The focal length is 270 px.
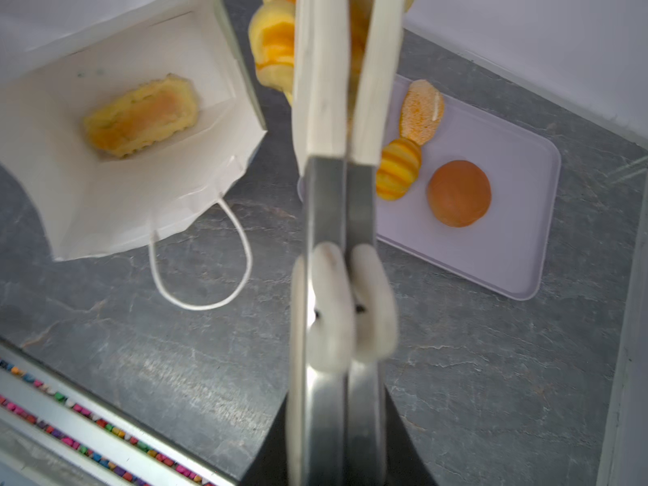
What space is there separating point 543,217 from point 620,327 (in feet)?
0.607

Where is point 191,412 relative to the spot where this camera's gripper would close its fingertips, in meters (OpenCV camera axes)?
(-0.164, 0.147, 0.253)

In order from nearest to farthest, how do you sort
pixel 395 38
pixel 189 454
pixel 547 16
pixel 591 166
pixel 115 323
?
1. pixel 395 38
2. pixel 189 454
3. pixel 115 323
4. pixel 547 16
5. pixel 591 166

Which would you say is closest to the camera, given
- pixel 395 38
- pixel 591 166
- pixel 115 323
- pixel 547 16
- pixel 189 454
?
pixel 395 38

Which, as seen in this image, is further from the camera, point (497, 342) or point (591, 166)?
point (591, 166)

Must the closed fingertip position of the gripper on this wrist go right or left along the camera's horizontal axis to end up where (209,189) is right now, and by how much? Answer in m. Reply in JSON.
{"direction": "left", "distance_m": 0.115}

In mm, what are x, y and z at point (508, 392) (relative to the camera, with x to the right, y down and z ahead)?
(252, 190, 367)

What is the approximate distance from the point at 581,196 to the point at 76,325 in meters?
0.772

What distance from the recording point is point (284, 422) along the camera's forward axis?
0.072 meters

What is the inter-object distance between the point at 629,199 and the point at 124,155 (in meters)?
0.807

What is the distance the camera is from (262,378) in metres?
0.359

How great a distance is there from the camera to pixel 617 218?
432mm

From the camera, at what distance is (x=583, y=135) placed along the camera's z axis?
1.520 feet

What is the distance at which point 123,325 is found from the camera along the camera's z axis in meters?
0.367

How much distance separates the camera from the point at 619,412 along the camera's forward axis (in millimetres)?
363

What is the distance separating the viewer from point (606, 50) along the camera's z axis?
0.410 m

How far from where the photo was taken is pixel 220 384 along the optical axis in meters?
0.356

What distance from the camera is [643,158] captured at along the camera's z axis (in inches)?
18.10

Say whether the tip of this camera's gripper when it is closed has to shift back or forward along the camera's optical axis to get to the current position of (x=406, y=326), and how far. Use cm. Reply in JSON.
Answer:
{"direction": "forward", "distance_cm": 28.4}

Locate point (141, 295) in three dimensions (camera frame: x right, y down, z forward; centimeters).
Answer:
(-24.2, 6.5, 37.6)

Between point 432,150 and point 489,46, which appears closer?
point 432,150

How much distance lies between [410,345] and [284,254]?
211 millimetres

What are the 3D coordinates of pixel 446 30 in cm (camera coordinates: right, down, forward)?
(23.0, -37.4, 48.9)

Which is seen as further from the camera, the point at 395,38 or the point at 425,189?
the point at 425,189

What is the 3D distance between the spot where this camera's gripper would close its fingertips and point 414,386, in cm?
32.1

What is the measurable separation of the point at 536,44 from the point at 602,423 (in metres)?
0.562

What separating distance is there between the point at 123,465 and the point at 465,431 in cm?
41.9
